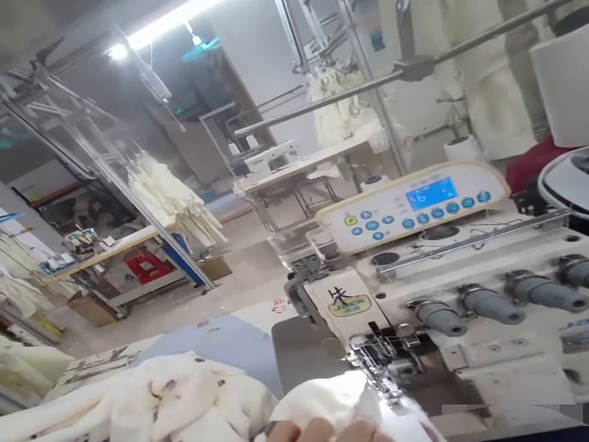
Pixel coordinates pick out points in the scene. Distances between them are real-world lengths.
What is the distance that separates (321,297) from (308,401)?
120 millimetres

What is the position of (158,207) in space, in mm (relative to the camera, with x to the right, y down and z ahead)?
(-1160, -166, 2648)

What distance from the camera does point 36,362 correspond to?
0.648 meters

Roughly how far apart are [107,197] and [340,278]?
313.08 inches

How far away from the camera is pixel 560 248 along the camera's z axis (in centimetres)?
26.5

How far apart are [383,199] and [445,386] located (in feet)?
0.737

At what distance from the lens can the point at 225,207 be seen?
3990mm

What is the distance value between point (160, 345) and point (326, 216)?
59.4cm

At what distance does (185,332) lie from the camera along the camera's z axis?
656mm

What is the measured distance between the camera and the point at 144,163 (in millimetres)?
2578

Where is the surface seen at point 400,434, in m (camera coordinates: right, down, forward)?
(0.081, 0.209, 0.223)

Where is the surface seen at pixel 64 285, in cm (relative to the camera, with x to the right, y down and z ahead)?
(-232.2, 83.1, 276.6)

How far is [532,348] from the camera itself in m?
0.268

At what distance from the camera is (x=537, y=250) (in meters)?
0.267

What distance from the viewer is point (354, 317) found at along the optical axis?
0.259 meters

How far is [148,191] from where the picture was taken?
8.614ft
